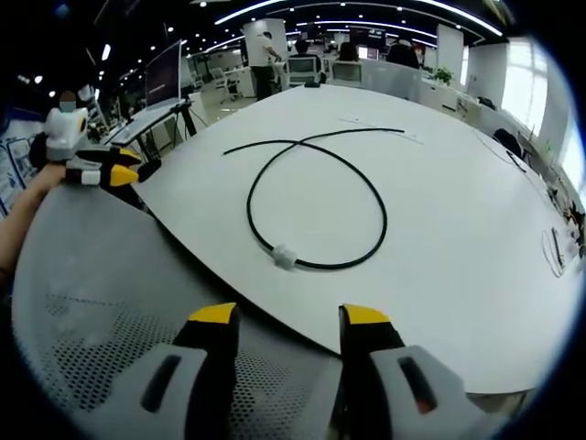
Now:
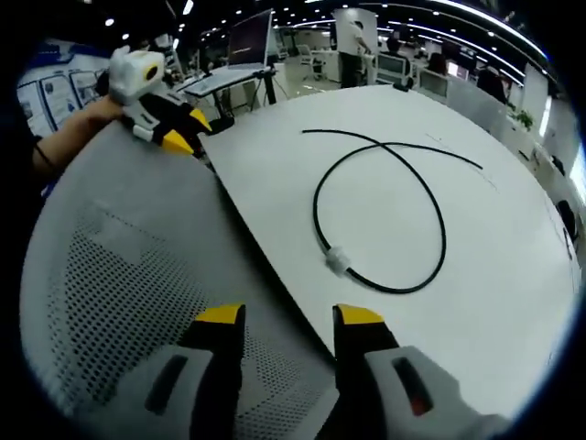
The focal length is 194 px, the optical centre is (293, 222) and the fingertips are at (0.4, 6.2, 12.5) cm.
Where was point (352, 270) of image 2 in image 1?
[300, 260]
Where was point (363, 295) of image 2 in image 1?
[315, 279]
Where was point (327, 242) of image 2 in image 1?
[269, 244]
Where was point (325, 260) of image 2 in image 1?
[273, 261]
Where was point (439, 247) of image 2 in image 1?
[380, 215]
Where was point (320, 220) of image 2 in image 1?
[258, 227]
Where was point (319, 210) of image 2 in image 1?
[254, 218]
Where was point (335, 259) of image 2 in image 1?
[281, 257]
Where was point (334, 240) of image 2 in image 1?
[275, 241]
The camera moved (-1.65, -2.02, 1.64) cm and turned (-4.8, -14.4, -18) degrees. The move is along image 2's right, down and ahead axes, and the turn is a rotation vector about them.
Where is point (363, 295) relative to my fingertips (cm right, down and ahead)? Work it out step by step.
Match in image 1: (315, 279)
Lens distortion: too large to triangulate
Depth by eye: about 21.7 cm
Right of the camera: about 8.6 cm
Down from the camera: about 9.0 cm
From the fingertips = (right, down, depth) - fingertips = (8.6, 9.0, 21.7) - (0.4, 6.2, 12.5) = (8.2, 2.8, 9.2) cm
Between the fingers? no
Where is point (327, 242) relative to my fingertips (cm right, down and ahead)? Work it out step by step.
Match in image 1: (269, 244)
Lens distortion: small
Corrected for the turn = (269, 244) rotated by (4.8, 14.4, 18) degrees = (314, 227)
Parallax in y = 227 - 242 = -15 px
Pixels from centre = 227 - 222 = 5 px
Depth = (focal length * move down - pixels from centre * move ahead) / parallax = (194 * (-2.02) - 5 * 1.64) / (-15) = (-391.88 - 8.2) / (-15) = -400.08 / (-15) = 26.7 cm
Right of the camera = (x - centre x) * depth / focal length = (327 - 293) * 26.7 / 194 = 4.7 cm
Down from the camera = (y - centre y) * depth / focal length = (242 - 222) * 26.7 / 194 = 2.8 cm
From the fingertips = (right, down, depth) - fingertips = (4.7, 2.8, 26.7) - (0.4, 6.2, 12.5) = (4.3, -3.4, 14.2) cm
Between the fingers? no
